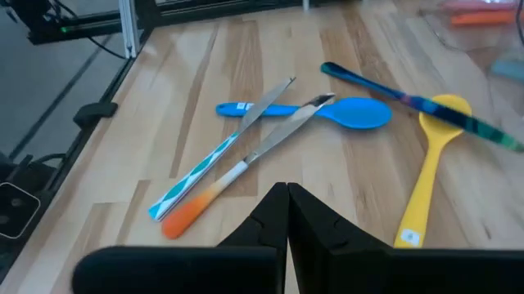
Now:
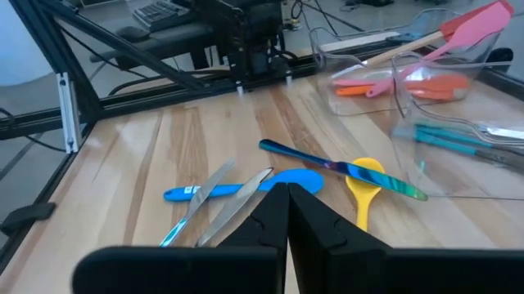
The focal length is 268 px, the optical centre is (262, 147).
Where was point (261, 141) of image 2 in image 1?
[324, 64]
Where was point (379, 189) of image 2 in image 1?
[459, 132]
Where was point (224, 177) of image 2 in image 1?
[279, 97]
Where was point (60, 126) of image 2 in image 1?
[119, 30]
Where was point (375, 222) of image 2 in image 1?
[447, 168]
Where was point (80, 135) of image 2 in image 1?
[138, 41]
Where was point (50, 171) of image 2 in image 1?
[112, 73]
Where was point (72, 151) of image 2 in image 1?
[131, 56]
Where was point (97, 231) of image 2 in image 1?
[153, 134]
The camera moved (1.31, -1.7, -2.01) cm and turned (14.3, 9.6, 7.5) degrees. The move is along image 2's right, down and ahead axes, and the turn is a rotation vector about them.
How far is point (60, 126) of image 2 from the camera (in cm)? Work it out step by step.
Match in image 1: (119, 30)
Lens distortion: small
Without the rotation = (119, 30) rotated by (-14.3, -9.6, -7.5) degrees = (57, 117)
Parallax in y = 117 − 126 = -9 px, too small to triangulate
Depth by eye ≈ 54.7 cm
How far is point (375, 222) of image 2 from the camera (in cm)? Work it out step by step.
Match in image 1: (447, 168)
Lens distortion: small
Without the rotation = (447, 168) rotated by (-14.3, -9.6, -7.5) degrees = (398, 212)
Parallax in x = 398 − 375 = 23 px
Pixels from centre = 398 − 262 = 136 px
Depth = (focal length × move right − pixels from centre × move ahead) / parallax = (268 × 1.31 − 136 × (-2.01)) / 23 = (351.08 − (-273.36)) / 23 = 624.44 / 23 = 27.1 cm
